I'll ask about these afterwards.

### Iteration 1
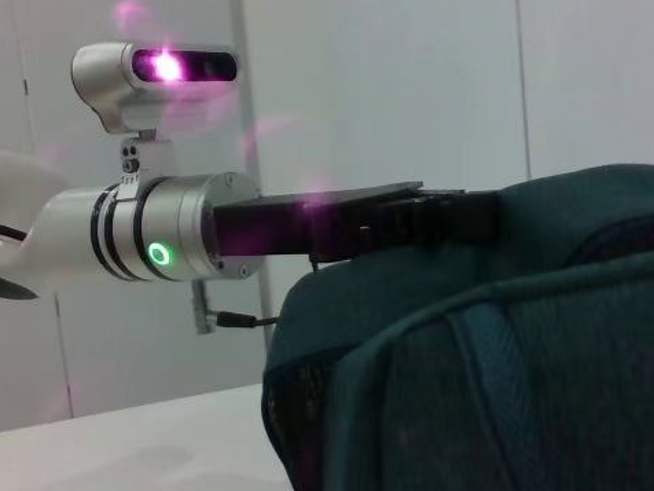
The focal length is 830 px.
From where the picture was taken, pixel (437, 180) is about 90 centimetres away.
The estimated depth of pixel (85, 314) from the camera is 142 centimetres.
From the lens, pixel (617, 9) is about 65 centimetres away.

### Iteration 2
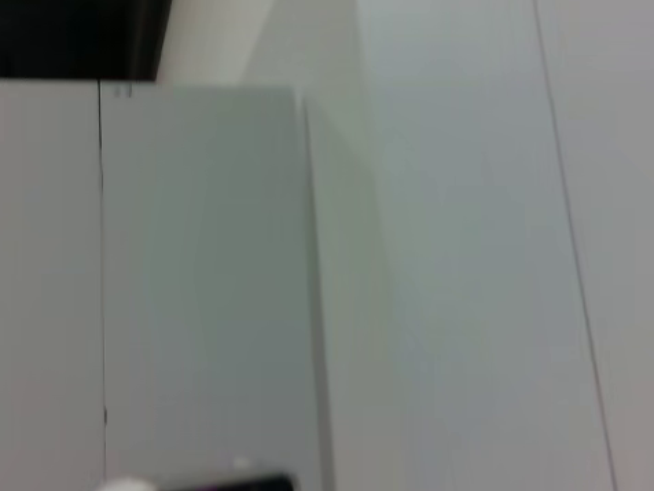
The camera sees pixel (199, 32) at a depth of 230 centimetres.

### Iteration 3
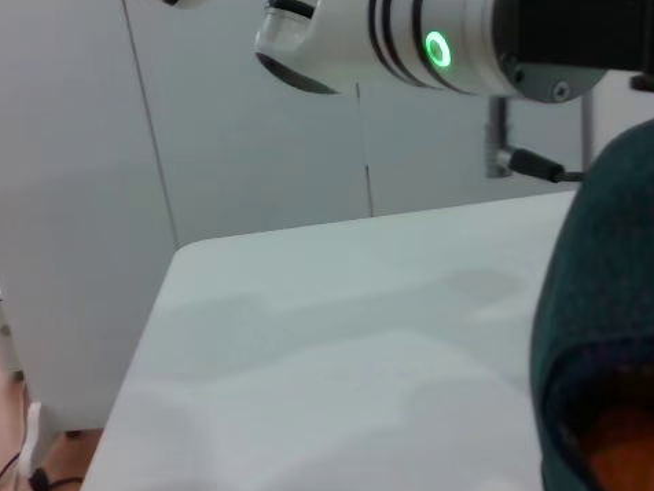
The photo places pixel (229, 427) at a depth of 45 centimetres.
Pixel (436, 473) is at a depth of 40 centimetres.
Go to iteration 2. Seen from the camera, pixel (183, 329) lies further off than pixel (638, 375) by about 70 centimetres.

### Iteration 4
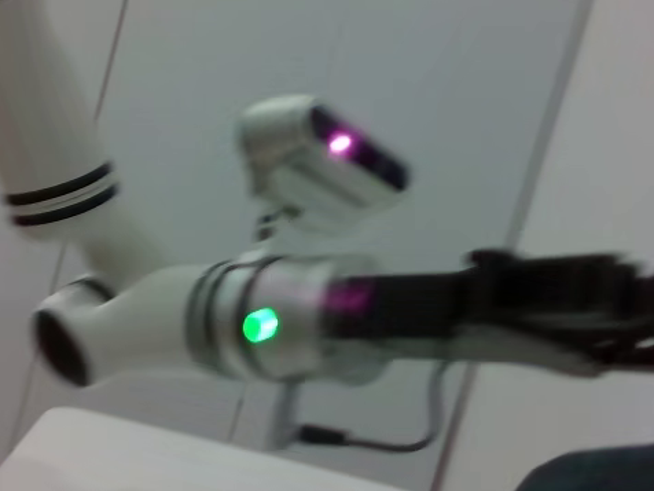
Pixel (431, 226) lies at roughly 133 centimetres from the camera.
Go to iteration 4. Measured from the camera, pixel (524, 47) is 129 centimetres away.
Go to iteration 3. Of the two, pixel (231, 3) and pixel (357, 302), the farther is pixel (231, 3).
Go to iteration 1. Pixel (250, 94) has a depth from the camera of 138 centimetres.
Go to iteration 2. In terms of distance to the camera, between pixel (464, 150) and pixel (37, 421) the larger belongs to pixel (37, 421).
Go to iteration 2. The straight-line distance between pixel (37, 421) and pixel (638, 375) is 94 centimetres.
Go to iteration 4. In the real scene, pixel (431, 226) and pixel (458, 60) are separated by 26 centimetres, point to point.
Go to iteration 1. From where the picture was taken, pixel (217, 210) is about 44 centimetres away.
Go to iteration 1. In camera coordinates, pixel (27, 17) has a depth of 129 centimetres.
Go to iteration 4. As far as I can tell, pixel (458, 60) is 130 centimetres from the camera.
